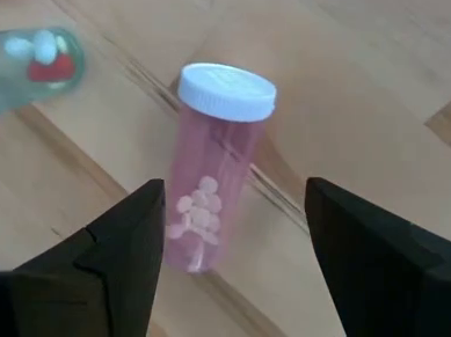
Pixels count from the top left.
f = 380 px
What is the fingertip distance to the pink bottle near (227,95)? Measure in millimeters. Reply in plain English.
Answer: The pink bottle near (227,95) sits 32 millimeters from the gripper's fingertips.
